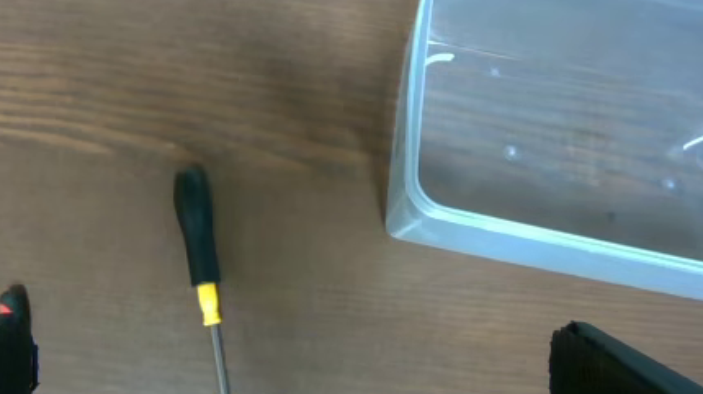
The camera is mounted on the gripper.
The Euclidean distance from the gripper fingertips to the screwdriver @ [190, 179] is 26 centimetres.
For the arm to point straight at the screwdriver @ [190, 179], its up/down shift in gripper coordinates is 9 centimetres down.
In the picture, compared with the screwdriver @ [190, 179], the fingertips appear lower.
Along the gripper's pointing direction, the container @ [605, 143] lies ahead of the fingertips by 29 centimetres.
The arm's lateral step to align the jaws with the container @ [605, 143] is 23 centimetres to the right.
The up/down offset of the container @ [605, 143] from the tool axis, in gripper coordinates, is 9 centimetres down.
